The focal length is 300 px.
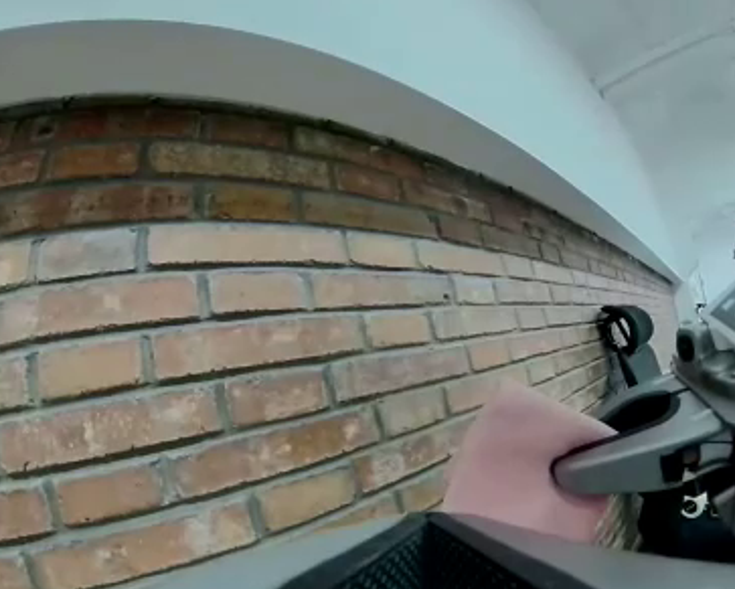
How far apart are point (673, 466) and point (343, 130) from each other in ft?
1.84

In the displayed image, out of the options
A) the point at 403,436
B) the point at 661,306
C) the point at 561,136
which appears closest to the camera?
the point at 403,436

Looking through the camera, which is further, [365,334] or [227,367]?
[365,334]

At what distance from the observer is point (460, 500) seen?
0.524ft

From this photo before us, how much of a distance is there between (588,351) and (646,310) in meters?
1.11

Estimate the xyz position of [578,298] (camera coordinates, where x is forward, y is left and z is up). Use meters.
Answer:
(0.770, -0.606, 0.013)

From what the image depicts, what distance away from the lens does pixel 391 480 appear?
0.34 meters

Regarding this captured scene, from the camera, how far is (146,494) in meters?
0.22

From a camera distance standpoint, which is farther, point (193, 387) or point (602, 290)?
point (602, 290)

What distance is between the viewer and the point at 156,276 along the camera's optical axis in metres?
0.30

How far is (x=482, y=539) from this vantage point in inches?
2.64

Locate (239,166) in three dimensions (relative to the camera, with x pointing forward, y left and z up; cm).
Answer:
(38.4, 16.1, 16.4)

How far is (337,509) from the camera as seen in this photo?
0.29 meters

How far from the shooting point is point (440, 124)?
44.3 cm

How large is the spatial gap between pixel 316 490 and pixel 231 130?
1.517 ft

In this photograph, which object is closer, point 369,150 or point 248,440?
point 248,440

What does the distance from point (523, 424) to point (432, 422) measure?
25.9 centimetres

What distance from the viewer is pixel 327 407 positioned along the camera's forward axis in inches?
13.24

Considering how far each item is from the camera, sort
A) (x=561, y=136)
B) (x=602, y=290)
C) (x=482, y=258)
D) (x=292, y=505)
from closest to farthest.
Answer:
(x=292, y=505)
(x=482, y=258)
(x=561, y=136)
(x=602, y=290)

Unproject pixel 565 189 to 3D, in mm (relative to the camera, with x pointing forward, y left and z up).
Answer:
(632, -449, 269)

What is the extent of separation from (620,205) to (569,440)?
116.5 centimetres

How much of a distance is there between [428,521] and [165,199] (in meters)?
0.40

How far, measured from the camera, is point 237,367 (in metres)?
0.31
